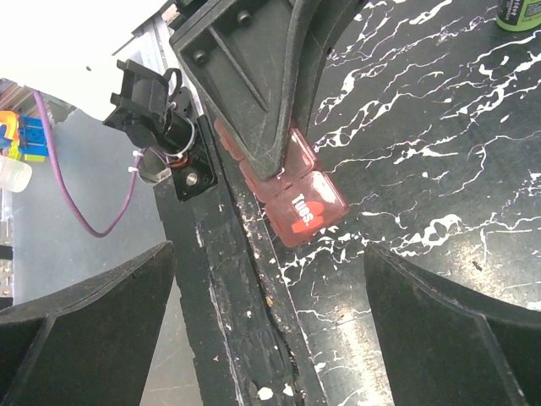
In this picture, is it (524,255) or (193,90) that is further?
(193,90)

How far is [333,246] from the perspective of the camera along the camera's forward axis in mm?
386

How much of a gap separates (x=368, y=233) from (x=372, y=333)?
0.346 ft

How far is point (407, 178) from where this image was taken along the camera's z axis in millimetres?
369

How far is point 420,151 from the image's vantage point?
1.214 ft

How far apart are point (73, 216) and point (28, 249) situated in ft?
0.449

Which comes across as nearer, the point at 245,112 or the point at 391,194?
the point at 245,112

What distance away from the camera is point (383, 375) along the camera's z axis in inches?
13.00

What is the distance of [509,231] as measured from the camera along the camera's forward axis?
0.315 meters

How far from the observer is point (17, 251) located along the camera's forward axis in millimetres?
669

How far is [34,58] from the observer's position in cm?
32.7

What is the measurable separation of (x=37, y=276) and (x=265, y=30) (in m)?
0.669

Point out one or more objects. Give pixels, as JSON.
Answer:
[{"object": "green bottle", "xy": [520, 13]}]

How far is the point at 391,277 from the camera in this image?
0.114 m

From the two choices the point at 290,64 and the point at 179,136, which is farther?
the point at 179,136

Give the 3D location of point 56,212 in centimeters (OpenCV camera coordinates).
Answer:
(-42.0, 1.2, 64.2)

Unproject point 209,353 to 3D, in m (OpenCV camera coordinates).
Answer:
(-0.078, 0.186, 0.419)

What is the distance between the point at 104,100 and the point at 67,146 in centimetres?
37.6
